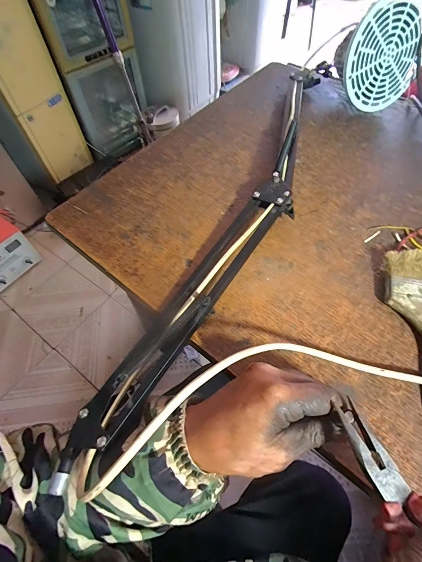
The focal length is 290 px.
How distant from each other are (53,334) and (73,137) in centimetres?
86.7

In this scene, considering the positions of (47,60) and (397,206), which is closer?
(397,206)

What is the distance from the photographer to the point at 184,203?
1.381ft

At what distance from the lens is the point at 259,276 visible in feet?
1.172

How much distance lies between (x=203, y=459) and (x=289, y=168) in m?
0.361

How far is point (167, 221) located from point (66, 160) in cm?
117.9

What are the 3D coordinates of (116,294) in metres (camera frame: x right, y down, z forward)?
(-0.407, 0.057, 1.236)

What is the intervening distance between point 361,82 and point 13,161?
115.2cm

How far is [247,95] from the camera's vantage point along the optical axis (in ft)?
1.767

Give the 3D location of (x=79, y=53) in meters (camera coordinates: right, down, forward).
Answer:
(-0.518, -0.894, 1.122)

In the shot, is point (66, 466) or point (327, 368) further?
point (327, 368)

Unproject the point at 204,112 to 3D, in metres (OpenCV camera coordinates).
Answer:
(-0.012, -0.315, 0.541)

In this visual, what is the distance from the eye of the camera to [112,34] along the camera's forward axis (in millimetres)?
1174

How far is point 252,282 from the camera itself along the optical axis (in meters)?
0.353

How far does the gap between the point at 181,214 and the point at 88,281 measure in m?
1.056

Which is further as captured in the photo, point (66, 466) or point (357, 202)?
point (357, 202)

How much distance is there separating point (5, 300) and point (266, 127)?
50.67 inches

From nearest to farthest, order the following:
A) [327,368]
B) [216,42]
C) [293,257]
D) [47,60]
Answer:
[327,368] → [293,257] → [47,60] → [216,42]

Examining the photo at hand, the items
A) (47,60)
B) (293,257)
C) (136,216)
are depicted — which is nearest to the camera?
(293,257)

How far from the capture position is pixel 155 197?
1.399 ft

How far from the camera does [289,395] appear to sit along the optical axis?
0.214 meters

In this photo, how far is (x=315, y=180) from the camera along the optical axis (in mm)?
444

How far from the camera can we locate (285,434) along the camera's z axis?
0.743 ft
